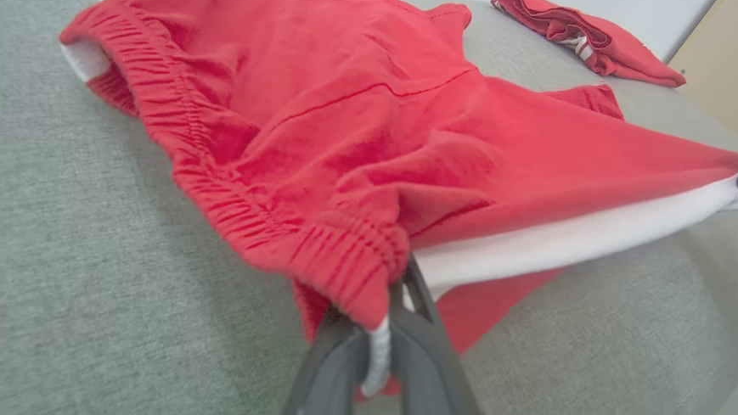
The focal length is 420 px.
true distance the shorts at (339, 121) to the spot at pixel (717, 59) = 1.38 metres
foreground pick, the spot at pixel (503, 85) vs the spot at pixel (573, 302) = the spot at pixel (573, 302)
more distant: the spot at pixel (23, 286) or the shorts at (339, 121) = the shorts at (339, 121)
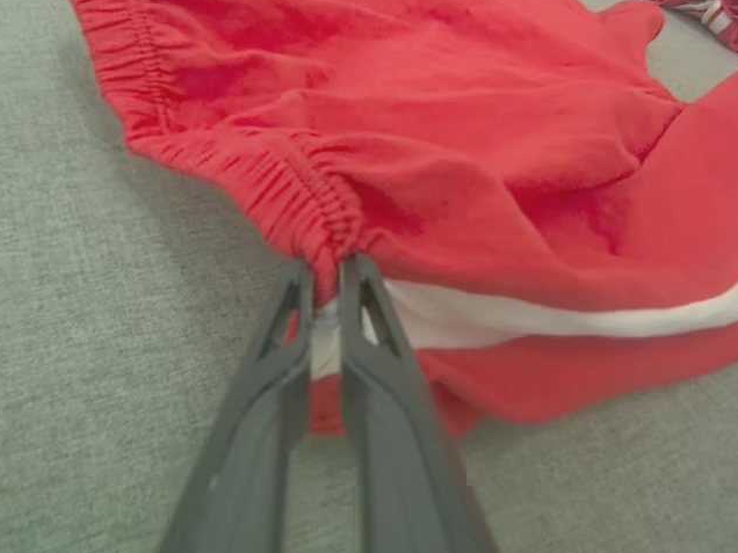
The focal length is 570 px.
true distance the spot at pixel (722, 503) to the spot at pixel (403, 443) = 0.15 metres
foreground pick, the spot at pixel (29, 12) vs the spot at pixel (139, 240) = the spot at pixel (139, 240)
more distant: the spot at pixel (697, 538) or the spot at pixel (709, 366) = the spot at pixel (709, 366)
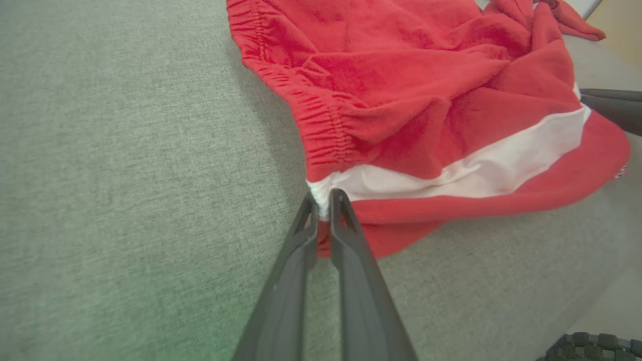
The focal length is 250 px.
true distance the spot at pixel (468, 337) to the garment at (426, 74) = 0.14 metres
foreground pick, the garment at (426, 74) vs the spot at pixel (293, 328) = the spot at pixel (293, 328)
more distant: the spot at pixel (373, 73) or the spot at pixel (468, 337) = the spot at pixel (373, 73)
